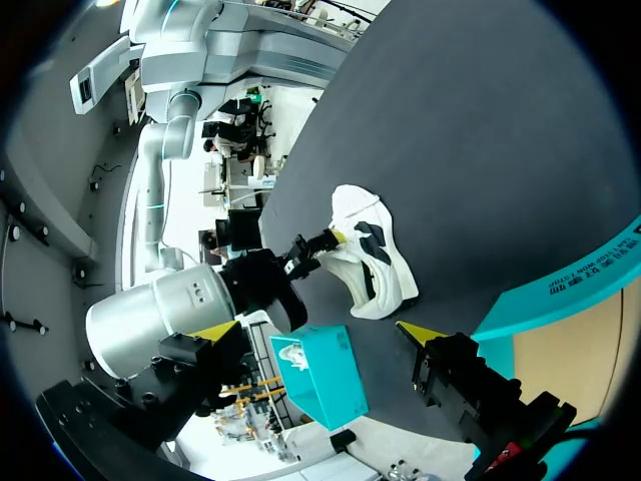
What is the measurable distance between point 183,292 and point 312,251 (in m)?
0.194

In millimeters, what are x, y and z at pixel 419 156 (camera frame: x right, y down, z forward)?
(176, -155, 317)

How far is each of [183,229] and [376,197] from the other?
3.511 m

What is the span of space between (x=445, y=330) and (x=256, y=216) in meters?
2.141

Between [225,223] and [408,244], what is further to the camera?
[225,223]

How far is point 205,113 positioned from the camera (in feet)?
2.138

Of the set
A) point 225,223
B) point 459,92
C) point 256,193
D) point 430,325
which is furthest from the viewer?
point 256,193

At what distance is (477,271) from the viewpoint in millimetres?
248

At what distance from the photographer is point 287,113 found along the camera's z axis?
8.849 ft

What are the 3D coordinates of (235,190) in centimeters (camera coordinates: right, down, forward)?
(-133.2, -88.4, 316.9)

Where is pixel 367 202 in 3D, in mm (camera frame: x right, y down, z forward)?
(95, -83, 399)

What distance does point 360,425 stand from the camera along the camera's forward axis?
5.764ft

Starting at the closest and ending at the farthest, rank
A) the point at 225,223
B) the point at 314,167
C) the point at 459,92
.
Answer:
the point at 459,92 < the point at 314,167 < the point at 225,223

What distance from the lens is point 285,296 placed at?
0.252 m

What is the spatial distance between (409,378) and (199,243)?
344.0 cm

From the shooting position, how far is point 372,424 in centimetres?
155.1

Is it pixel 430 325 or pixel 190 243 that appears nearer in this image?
pixel 430 325

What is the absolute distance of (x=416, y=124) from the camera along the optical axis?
305mm

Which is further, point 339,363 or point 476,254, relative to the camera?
point 339,363

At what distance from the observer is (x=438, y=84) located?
0.787 ft

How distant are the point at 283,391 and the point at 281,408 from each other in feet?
1.583

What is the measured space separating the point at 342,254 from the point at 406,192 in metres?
0.163

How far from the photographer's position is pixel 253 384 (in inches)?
79.18
